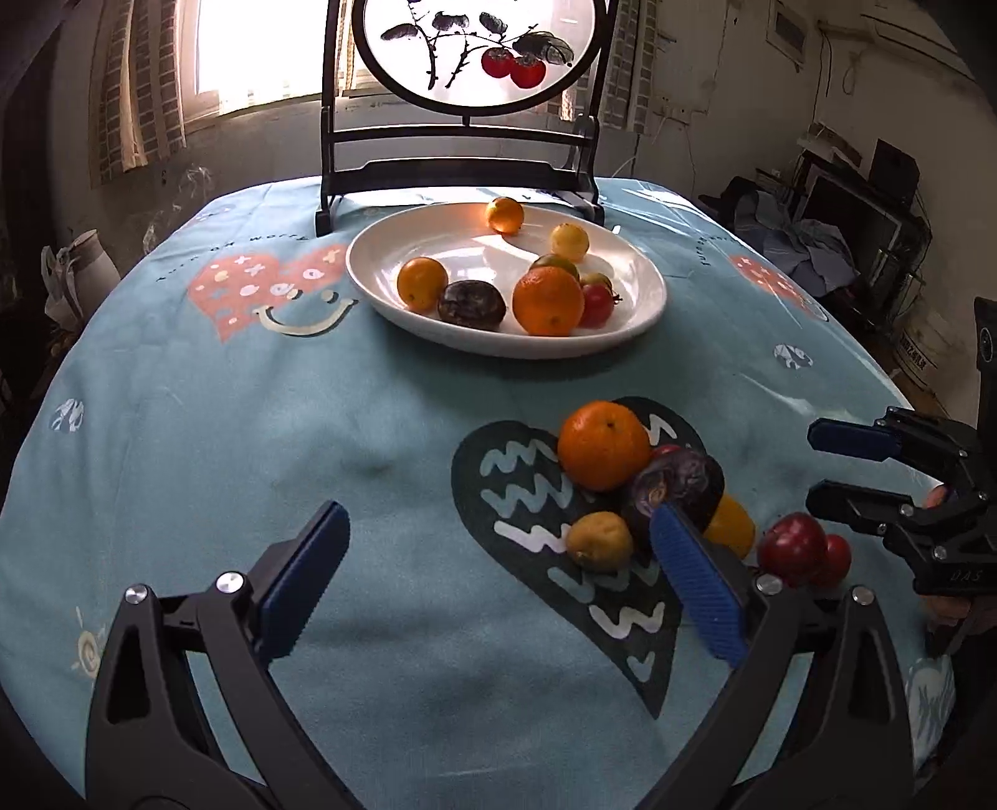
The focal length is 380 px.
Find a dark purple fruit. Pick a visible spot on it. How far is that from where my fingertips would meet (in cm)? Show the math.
Where the fingertips would meet: at (498, 495), depth: about 13.1 cm
Dark purple fruit: at (475, 304), depth: about 23.3 cm
Forward = object depth - fingertip depth = 23.3 - 13.1 = 10.2 cm
Right of the fingertips: about -1.4 cm
Down from the fingertips: about -9.1 cm
Total distance = sqrt(forward^2 + right^2 + down^2) = sqrt(10.2^2 + (-1.4)^2 + (-9.1)^2) = 13.7 cm
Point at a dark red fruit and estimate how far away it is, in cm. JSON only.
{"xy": [496, 68], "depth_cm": 33.6}
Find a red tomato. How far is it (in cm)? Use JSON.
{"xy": [600, 302], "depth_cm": 25.4}
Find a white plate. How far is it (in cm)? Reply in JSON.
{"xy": [452, 234], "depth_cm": 35.6}
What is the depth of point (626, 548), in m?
0.139
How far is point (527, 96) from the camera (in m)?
0.363
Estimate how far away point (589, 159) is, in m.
0.435
